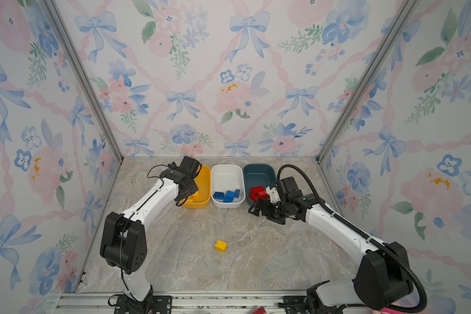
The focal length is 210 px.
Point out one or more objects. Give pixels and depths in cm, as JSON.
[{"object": "dark teal plastic bin", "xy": [255, 175], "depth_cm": 114.6}, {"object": "blue lego brick", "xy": [229, 197], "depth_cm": 102.9}, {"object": "white plastic bin", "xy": [225, 177], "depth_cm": 113.1}]
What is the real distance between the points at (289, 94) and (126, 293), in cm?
102.3
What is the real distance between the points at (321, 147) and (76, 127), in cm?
124.7
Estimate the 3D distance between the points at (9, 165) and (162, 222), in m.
0.573
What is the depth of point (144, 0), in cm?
71.6
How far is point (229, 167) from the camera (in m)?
1.108
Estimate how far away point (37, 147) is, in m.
0.650
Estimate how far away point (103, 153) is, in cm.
109.3
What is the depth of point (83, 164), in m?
0.921
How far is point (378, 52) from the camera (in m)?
0.814
